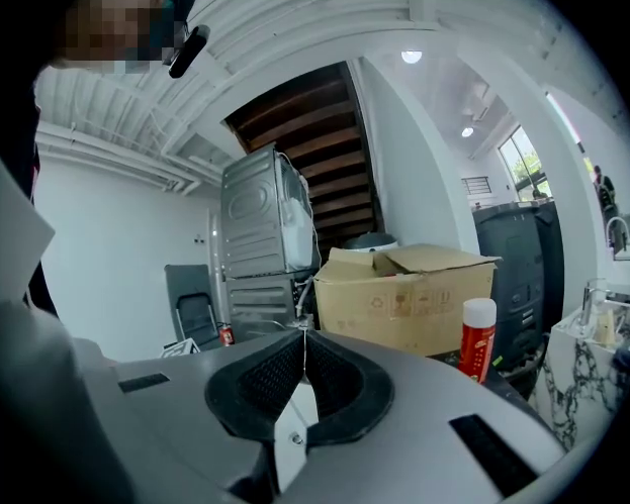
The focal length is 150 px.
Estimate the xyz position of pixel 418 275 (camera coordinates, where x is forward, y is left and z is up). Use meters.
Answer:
(0.333, -0.253, -0.057)

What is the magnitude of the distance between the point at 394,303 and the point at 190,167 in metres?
2.205

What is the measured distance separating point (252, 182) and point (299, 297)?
75.8 centimetres

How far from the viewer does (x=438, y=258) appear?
0.419 metres

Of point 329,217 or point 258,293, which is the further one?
point 329,217

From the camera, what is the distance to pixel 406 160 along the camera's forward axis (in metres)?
0.834

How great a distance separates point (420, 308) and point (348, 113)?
5.397ft

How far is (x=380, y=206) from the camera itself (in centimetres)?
214.7

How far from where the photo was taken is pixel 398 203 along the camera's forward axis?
1245 mm

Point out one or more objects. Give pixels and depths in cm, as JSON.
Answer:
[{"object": "cardboard box", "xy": [407, 297], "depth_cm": 34.3}]

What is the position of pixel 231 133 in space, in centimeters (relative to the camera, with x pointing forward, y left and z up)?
(118.5, 83.5, 119.0)

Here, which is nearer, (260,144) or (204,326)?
(260,144)

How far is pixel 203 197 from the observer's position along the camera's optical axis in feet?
6.921

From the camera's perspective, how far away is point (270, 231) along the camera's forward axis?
2.710 ft

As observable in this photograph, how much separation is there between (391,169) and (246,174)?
1.199 metres

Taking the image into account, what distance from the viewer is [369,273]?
734 millimetres

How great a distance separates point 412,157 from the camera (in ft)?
2.404

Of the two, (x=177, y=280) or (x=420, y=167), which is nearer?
(x=420, y=167)
